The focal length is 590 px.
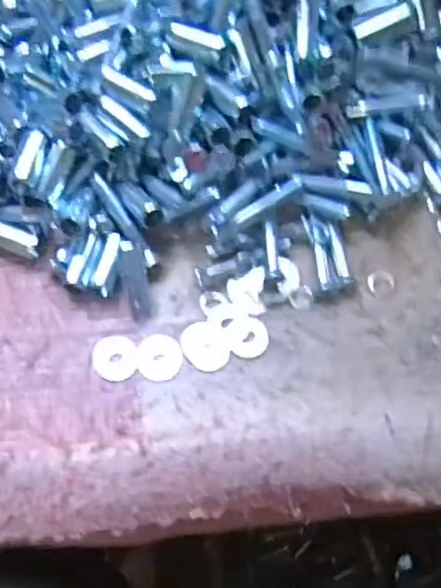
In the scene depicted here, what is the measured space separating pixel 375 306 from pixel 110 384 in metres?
0.150

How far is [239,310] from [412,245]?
0.357ft

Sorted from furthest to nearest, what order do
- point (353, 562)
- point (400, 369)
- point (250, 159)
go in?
point (353, 562)
point (250, 159)
point (400, 369)

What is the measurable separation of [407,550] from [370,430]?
1.492 ft

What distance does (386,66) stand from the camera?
368 mm

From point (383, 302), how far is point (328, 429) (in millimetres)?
83

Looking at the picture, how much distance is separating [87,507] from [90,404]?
54 mm

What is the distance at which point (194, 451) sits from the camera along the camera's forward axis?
28.2 centimetres

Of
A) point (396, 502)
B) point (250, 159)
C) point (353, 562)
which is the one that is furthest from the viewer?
point (353, 562)

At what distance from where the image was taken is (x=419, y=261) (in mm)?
344

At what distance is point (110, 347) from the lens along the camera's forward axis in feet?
1.056

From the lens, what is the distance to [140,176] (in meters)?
0.358

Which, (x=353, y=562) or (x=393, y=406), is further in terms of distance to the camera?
(x=353, y=562)

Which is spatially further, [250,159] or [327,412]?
[250,159]

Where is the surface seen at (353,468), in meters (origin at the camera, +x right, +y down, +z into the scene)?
(0.064, 0.085, 0.276)

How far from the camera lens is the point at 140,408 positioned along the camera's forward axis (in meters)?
0.302

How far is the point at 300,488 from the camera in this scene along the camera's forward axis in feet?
0.908

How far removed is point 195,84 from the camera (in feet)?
1.112

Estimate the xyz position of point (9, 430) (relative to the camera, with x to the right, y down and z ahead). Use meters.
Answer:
(-0.107, 0.070, 0.295)

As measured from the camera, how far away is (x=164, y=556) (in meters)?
0.649

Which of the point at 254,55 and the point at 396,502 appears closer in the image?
the point at 396,502

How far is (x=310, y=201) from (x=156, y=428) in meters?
0.156

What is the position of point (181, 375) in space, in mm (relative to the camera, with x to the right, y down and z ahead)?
(-21, 45, 314)
